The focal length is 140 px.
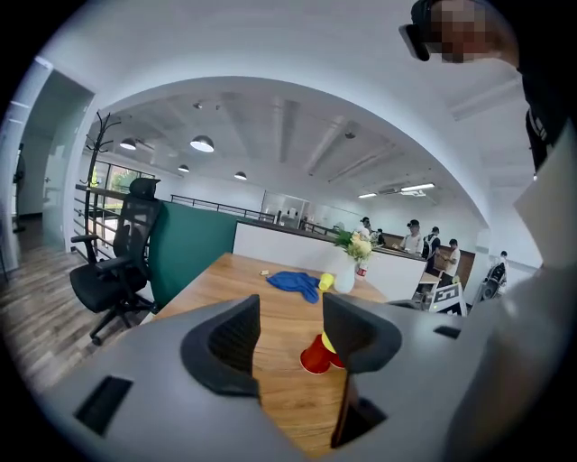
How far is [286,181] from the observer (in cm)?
555.3

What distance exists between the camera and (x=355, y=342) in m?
0.07

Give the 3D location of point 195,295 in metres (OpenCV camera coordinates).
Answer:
(-0.308, 0.216, 0.371)

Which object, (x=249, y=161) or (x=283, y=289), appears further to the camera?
(x=249, y=161)

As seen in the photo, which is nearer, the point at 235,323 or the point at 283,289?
the point at 235,323

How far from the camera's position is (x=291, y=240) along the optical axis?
0.86m

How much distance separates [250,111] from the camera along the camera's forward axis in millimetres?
2578

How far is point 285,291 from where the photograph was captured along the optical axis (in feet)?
1.83

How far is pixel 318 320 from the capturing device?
0.41 meters

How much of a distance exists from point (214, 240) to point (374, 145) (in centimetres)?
398.8

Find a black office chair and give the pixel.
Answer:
(121, 258)

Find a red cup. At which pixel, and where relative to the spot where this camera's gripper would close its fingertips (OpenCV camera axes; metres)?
(315,355), offset (0.052, 0.219, 0.121)

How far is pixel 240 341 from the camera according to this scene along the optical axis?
7.9 centimetres

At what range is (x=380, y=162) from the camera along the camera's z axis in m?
3.37

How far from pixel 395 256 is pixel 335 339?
1.21m

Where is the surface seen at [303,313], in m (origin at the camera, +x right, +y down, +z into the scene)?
(0.053, 0.298, 0.438)

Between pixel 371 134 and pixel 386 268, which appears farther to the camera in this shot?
pixel 371 134

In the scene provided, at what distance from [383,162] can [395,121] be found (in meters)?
3.15

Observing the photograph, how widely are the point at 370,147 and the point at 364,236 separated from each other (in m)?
3.63
